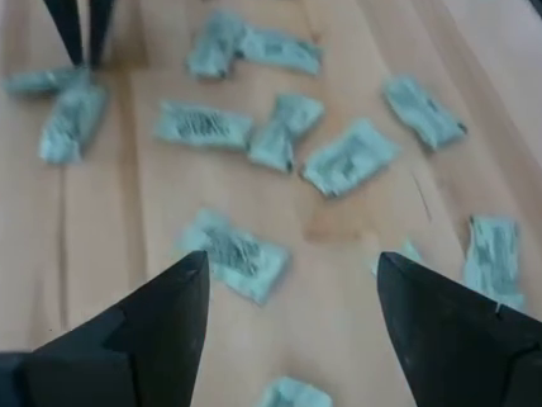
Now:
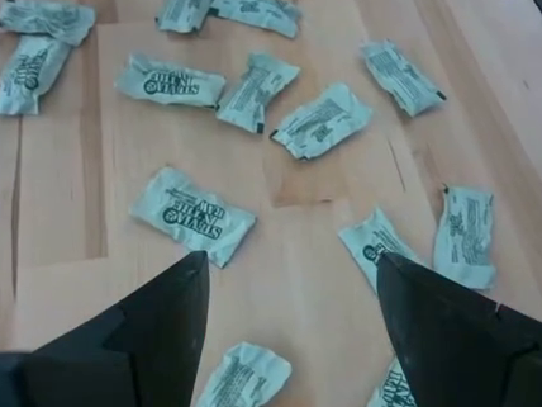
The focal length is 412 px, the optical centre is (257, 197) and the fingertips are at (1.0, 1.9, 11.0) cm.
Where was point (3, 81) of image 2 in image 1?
[46, 131]
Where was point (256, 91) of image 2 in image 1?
[284, 131]
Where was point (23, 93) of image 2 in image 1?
[65, 141]
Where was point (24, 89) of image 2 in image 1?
[66, 137]
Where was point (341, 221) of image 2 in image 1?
[371, 255]
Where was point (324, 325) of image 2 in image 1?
[360, 358]
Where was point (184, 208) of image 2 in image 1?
[222, 247]
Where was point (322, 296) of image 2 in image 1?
[356, 329]
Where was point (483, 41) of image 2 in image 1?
[498, 69]
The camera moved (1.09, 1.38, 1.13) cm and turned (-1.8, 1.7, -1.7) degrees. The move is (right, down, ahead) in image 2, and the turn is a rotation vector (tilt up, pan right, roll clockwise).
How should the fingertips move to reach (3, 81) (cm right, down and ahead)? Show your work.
In image 1: (46, 131)
Lens distortion: small
Corrected for the turn = (46, 131) rotated by (1.8, -1.7, 1.7) degrees = (31, 110)
Shift in y = 110 − 81 = 29 px
Pixels from centre = 110 − 197 = -87 px
Depth = (focal length × move down − pixels from centre × move ahead) ÷ shift = (412 × 1.38 − (-87) × 1.13) ÷ 29 = (568.56 − (-98.31)) ÷ 29 = 666.87 ÷ 29 = 23.0 cm
Right of the camera ≈ -14.4 cm
Down from the camera ≈ -6.6 cm
From the fingertips = (right, down, depth) − fingertips = (-14.4, -6.6, 23.0) − (1.0, 1.9, 11.0) = (-15.4, -8.5, 12.0) cm
If I closed now, would that point be between the fingertips? no
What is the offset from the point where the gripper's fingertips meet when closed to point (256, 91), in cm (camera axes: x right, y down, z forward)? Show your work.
In image 1: (284, 131)
Lens distortion: small
Corrected for the turn = (284, 131) rotated by (1.8, -1.7, 1.7) degrees = (274, 118)
Shift in y = 118 − 91 = 27 px
Pixels from centre = 118 − 197 = -79 px
Depth = (focal length × move down − pixels from centre × move ahead) ÷ shift = (412 × 1.38 − (-79) × 1.13) ÷ 27 = (568.56 − (-89.27)) ÷ 27 = 657.83 ÷ 27 = 24.4 cm
Right of the camera = (x − centre x) × depth ÷ focal length = (256 − 257) × 24.4 ÷ 412 = -0.1 cm
Down from the camera = (y − centre y) × depth ÷ focal length = (91 − 197) × 24.4 ÷ 412 = -6.3 cm
From the fingertips = (right, down, depth) − fingertips = (-0.1, -6.3, 24.4) − (1.0, 1.9, 11.0) = (-1.1, -8.2, 13.4) cm
If I closed now, would that point be between the fingertips? no
